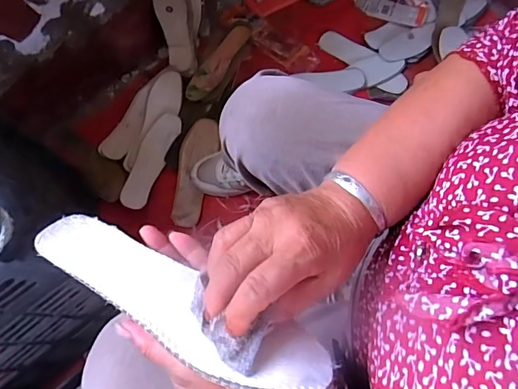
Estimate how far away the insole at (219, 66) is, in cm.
99.6
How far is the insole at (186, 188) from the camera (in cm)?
89.6
